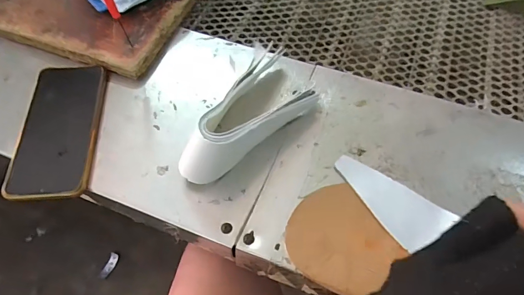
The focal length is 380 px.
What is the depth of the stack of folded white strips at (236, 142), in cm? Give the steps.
Edge pixels: (191, 182), (312, 85)
Real size ~ 15.9 cm
Apparent size = sqrt((312 - 191)**2 + (182 - 85)**2) = 155 px
Depth = focal length * real size / apparent size = 380 * 15.9 / 155 = 39.0 cm
